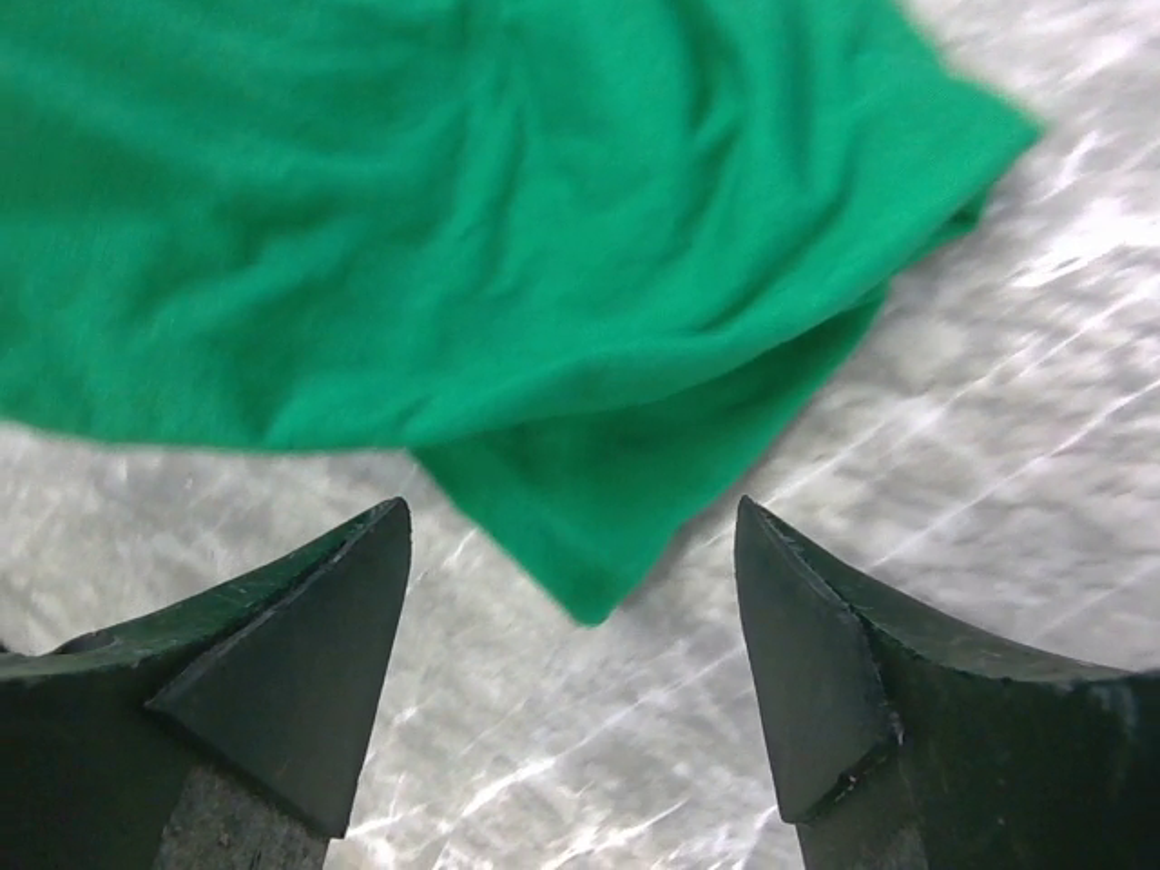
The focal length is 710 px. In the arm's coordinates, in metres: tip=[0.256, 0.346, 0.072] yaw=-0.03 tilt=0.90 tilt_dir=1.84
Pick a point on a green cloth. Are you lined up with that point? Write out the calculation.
Green cloth: at (557, 249)
Where the gripper would land if lowered vertically: (646, 491)
Offset right in the picture ≈ -0.022 m
Offset up in the picture ≈ 0.067 m
Picture right, in the arm's axes = (cos(yaw), sin(yaw)) = (cos(-0.03), sin(-0.03)) = (1.000, -0.030)
Picture up, in the arm's axes = (-sin(yaw), cos(yaw)) = (0.030, 1.000)
Move = offset right * picture right + offset up * picture up = -0.022 * (1.000, -0.030) + 0.067 * (0.030, 1.000) = (-0.020, 0.068) m
Goal = tip + move = (0.256, 0.346) + (-0.020, 0.068) = (0.236, 0.414) m
Length of the move = sqrt((-0.020)^2 + 0.068^2) = 0.071 m
Lined up (within 0.02 m)? 0.071 >= 0.02, so no
